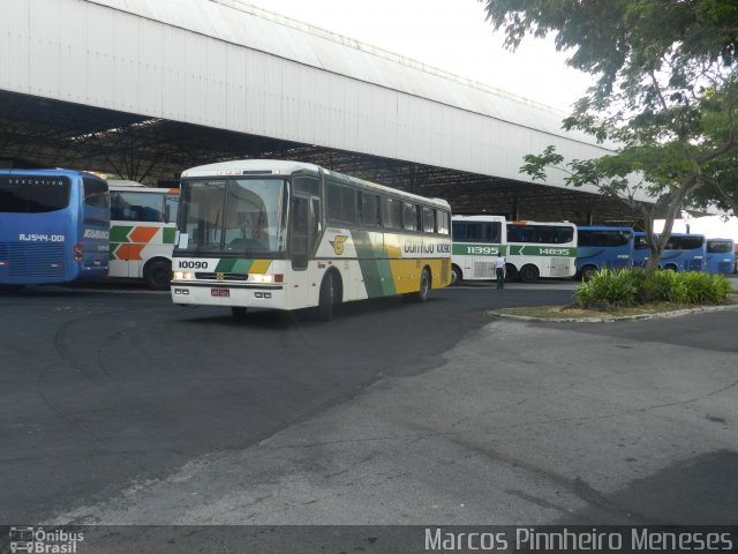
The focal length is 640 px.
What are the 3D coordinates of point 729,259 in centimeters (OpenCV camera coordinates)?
(2317, -115, 4122)

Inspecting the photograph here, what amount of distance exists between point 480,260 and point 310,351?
2007 centimetres

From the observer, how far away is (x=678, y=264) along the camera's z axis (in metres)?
37.4

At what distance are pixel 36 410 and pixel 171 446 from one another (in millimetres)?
1790

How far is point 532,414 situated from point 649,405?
1.47 meters

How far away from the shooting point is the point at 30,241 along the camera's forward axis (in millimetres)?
16969

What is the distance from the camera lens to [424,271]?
19000 mm

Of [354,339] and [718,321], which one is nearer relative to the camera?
[354,339]

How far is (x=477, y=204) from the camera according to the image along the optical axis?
169 ft

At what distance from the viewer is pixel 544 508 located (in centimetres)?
403

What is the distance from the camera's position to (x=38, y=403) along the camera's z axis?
6.27 meters

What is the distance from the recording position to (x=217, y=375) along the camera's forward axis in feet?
25.4

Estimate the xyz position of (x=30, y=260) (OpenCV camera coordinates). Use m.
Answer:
(-8.96, -0.44, 16.97)

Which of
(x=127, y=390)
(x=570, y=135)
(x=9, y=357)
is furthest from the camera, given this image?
(x=570, y=135)

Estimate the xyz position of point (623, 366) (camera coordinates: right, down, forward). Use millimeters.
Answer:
(3566, 1253, 8992)

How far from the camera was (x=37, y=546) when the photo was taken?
344 cm

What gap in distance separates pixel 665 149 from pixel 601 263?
14466mm

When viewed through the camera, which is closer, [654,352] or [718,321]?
[654,352]

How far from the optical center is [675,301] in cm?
1686

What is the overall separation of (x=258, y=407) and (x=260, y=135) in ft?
54.9

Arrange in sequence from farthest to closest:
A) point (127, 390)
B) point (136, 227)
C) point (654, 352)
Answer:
point (136, 227), point (654, 352), point (127, 390)

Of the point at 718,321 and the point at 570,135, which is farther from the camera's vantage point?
the point at 570,135

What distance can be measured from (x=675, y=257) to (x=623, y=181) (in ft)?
50.0
